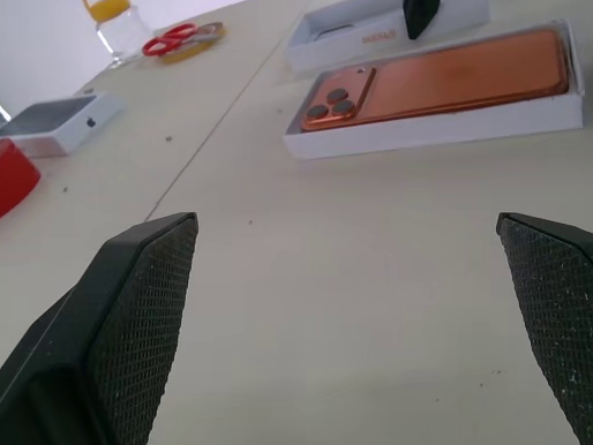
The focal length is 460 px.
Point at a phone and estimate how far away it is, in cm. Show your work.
Location: (519, 67)
Endpoints: (311, 103), (566, 59)
Span in the image = sqrt((566 - 311)^2 + (103 - 59)^2) = 259 px
Real span ≈ 15.7 cm
Distance = focal length * real span / span in the image = 460 * 15.7 / 259 = 27.9 cm
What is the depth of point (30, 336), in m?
0.06
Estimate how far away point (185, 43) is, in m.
0.66
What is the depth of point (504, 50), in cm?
27.6
